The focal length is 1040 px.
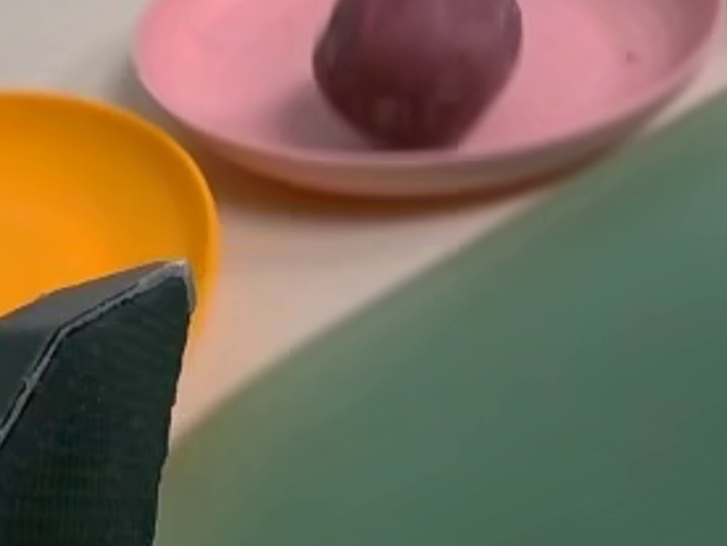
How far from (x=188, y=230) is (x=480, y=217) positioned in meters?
0.08

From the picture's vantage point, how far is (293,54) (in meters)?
0.36

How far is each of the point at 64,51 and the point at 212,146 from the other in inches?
5.19

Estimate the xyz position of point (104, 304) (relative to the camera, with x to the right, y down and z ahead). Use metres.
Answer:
(-0.020, 0.002, 0.084)

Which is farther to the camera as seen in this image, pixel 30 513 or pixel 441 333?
pixel 441 333

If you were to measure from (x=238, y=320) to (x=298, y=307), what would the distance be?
15 millimetres

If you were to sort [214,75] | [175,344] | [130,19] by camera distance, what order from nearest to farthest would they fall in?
[175,344], [214,75], [130,19]

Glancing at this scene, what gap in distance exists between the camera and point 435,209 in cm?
29.0

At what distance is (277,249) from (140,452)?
0.654 ft

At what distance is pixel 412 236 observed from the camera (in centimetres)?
28.3

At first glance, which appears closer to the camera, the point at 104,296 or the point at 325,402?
the point at 104,296

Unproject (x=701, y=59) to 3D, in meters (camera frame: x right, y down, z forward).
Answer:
(0.099, -0.063, 0.297)

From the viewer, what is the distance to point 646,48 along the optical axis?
33.1cm

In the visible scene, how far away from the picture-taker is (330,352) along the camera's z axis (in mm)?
251

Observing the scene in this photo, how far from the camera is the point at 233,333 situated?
0.26 metres

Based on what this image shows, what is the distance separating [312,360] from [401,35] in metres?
0.09

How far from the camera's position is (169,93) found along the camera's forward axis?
1.090 feet

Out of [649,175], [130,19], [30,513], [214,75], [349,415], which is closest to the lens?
[30,513]

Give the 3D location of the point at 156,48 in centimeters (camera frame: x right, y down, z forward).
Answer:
(-6.8, -7.4, 34.8)

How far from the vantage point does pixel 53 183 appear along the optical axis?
0.32 meters

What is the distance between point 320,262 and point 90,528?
202 millimetres

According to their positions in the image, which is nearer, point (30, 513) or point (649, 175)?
point (30, 513)

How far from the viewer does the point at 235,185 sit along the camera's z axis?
309 millimetres
